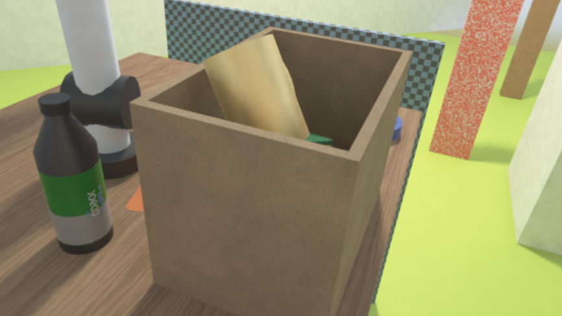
**Question:** is the mug located at (256, 87) behind the bottle located at (72, 178) depth-wise
**Answer:** No

**Question:** Pixel (57, 88) vs pixel (475, 53), which is nearer the lens?
**Answer:** Pixel (57, 88)

**Question:** Which is the more distant of pixel (157, 206) and pixel (296, 75)?
**Answer:** Pixel (296, 75)

**Question:** Which is closer: pixel (420, 77), pixel (408, 260)?
**Answer:** Pixel (420, 77)

**Question:** So is pixel (49, 128) further from the camera than 20 cm, would you say?
**Answer:** Yes

**Question:** Please give distance of the bottle located at (72, 178) from the mug located at (256, 87). (in cm) Round it.
**Answer:** 23 cm

**Question:** Kindly provide the distance between pixel (49, 128) and pixel (475, 53). (in cm) Round it.
**Answer:** 208 cm

